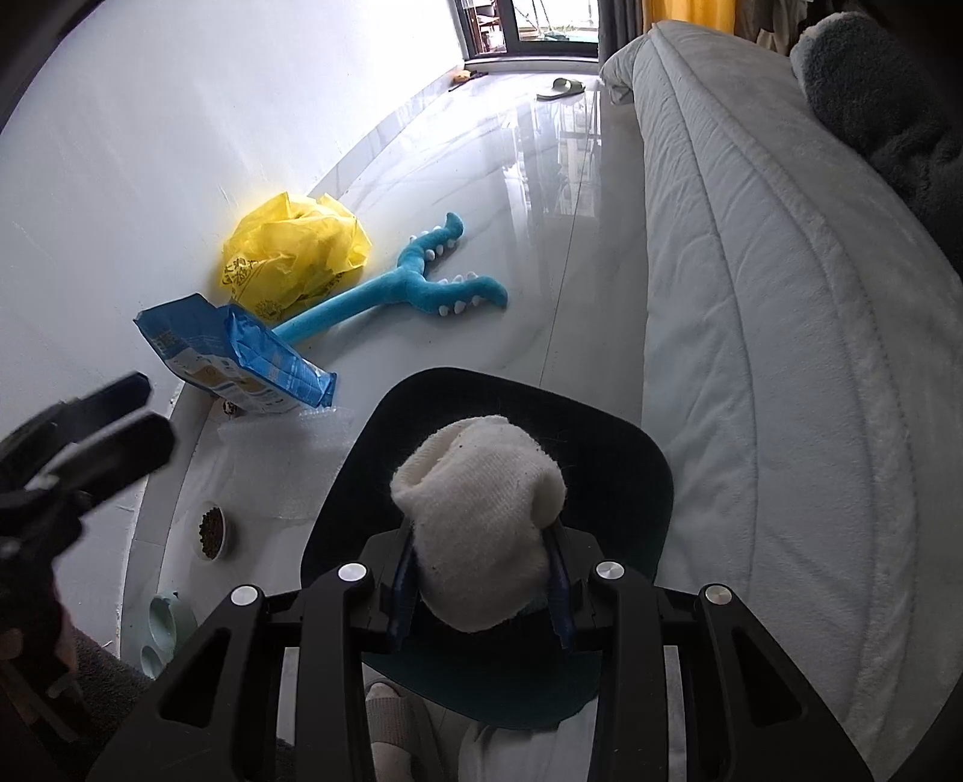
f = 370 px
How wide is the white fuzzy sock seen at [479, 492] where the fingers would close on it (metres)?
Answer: Roughly 0.040 m.
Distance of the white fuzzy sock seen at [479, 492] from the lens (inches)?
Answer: Roughly 3.4 in.
